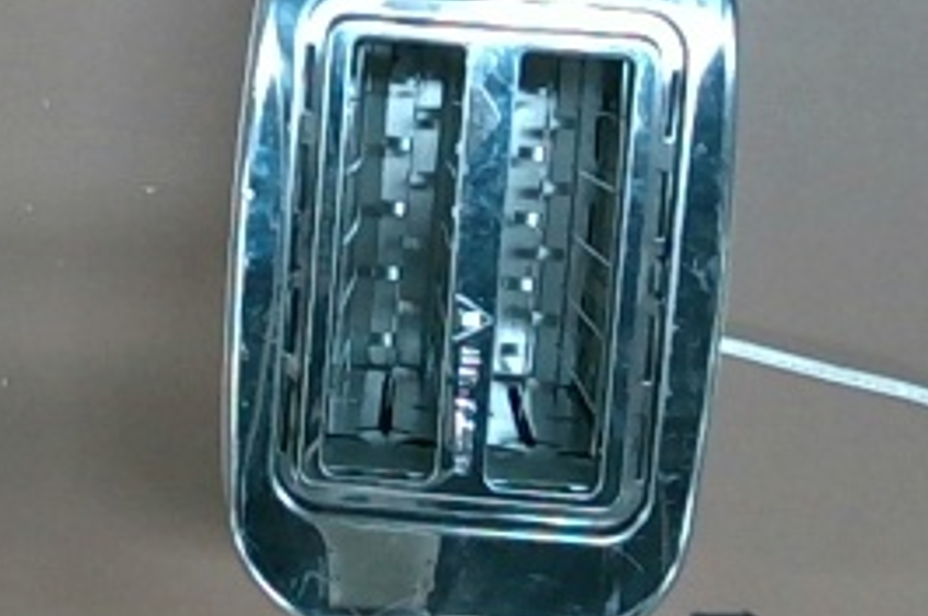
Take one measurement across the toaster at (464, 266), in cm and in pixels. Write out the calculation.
True size ~ 15.6 cm
Edges: (227, 252), (724, 282)
Size in the image = sqrt((724 - 227)**2 + (282 - 252)**2) = 498 px
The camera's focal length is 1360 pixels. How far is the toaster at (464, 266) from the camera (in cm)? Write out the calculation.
Depth = focal length * true size / size in the image = 1360 * 15.6 / 498 = 42.6 cm
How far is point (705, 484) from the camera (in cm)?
60.5
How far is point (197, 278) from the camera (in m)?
0.608
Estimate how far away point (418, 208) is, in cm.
52.8
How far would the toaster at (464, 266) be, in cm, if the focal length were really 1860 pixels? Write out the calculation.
Depth = focal length * true size / size in the image = 1860 * 15.6 / 498 = 58.3 cm
